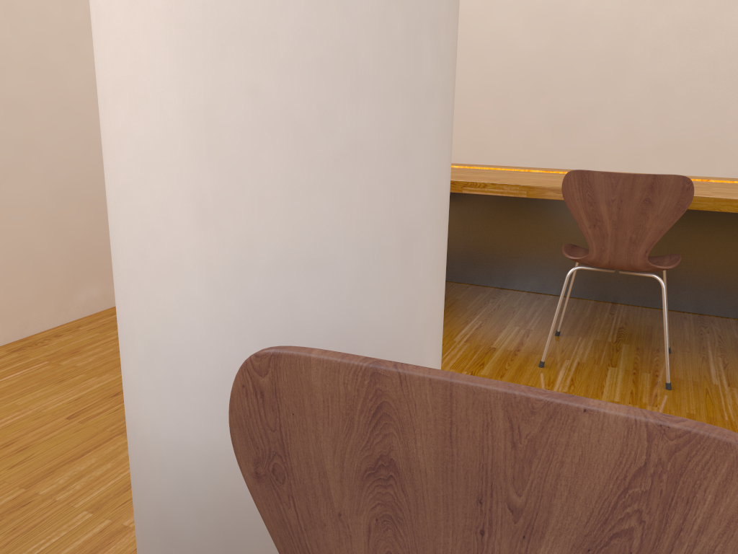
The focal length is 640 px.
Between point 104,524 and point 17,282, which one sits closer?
point 104,524

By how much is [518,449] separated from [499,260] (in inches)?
112

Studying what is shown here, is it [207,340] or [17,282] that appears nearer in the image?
[207,340]

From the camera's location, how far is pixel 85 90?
255 cm

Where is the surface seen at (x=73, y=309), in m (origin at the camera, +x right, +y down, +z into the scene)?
(-1.22, 0.14, 2.63)

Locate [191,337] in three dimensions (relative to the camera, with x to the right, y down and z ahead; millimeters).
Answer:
(-186, 64, 669)

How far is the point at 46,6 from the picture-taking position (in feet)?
7.71

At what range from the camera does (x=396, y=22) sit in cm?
62

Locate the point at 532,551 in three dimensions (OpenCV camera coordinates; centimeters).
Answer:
(11, 19, 43)

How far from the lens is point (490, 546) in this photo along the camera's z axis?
0.45 m

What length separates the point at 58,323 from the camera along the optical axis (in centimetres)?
257

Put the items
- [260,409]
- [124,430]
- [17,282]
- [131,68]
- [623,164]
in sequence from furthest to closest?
[623,164]
[17,282]
[124,430]
[131,68]
[260,409]

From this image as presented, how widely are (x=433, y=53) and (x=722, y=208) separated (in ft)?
5.93

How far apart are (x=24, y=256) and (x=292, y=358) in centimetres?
228

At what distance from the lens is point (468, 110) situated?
4.90 metres

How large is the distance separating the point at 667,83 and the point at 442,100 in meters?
4.23

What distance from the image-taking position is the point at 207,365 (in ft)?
2.20

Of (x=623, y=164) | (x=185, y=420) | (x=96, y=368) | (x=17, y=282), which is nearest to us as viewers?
(x=185, y=420)

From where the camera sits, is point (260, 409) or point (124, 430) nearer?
point (260, 409)

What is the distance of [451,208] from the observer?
3249 millimetres

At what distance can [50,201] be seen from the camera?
2.47 meters

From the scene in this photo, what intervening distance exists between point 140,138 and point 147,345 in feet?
0.74

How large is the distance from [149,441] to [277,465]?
307mm
